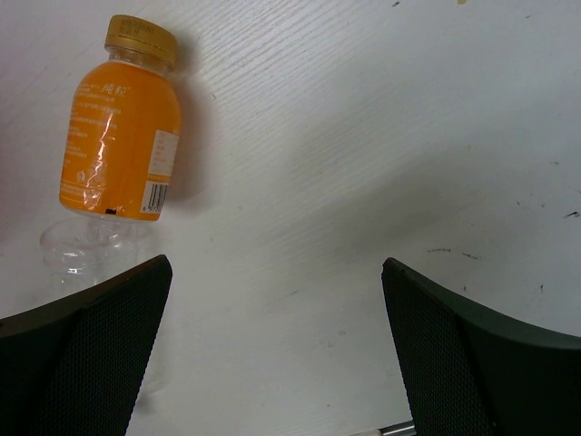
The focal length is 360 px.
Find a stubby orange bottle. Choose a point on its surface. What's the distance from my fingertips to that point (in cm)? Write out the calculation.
Where the fingertips would meet: at (275, 263), depth ≈ 14.9 cm
Stubby orange bottle: at (125, 117), depth ≈ 19.8 cm
Ahead = object depth - fingertip depth = 19.8 - 14.9 = 4.9 cm
Right of the fingertips ≈ -8.6 cm
Down from the fingertips ≈ -7.6 cm
Total distance = √(ahead² + right² + down²) = √(4.9² + (-8.6)² + (-7.6)²) = 12.5 cm
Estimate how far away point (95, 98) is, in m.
0.195
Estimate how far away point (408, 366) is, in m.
0.115
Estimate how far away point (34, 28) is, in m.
0.248
